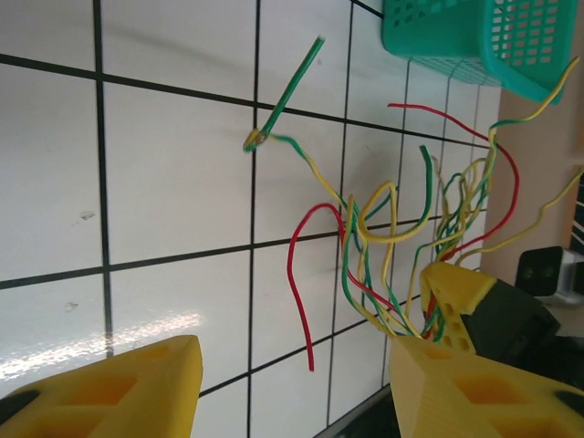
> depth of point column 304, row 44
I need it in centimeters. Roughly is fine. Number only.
27
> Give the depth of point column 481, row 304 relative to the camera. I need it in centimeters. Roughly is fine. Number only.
22
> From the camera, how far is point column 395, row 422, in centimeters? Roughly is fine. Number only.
43
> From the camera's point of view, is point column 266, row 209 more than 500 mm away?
no
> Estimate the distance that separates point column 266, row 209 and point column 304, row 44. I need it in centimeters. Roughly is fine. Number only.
13
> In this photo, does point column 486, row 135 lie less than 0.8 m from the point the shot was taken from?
yes
